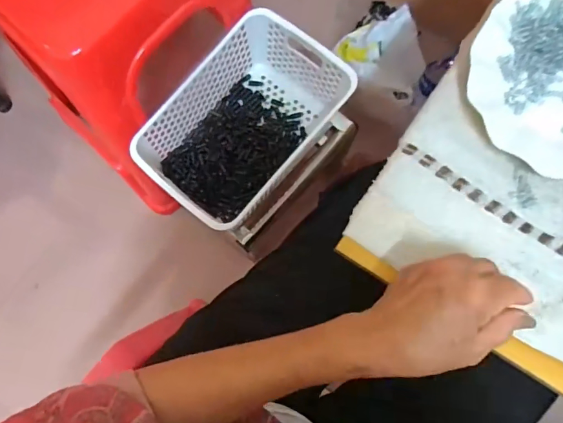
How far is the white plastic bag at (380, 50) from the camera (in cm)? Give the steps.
Endpoints: (343, 36), (412, 95)
Real size ≈ 19.1 cm
Size in pixels = √((412 − 343)² + (95 − 36)²) = 91 px
Focal length ≈ 400 px
Depth = focal length × real size ÷ size in pixels = 400 × 19.1 ÷ 91 = 84.0 cm
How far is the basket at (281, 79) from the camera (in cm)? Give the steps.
Endpoints: (315, 39), (172, 197)
Real size ≈ 34.5 cm
Size in pixels = √((315 − 172)² + (197 − 39)²) = 213 px
Depth = focal length × real size ÷ size in pixels = 400 × 34.5 ÷ 213 = 64.8 cm
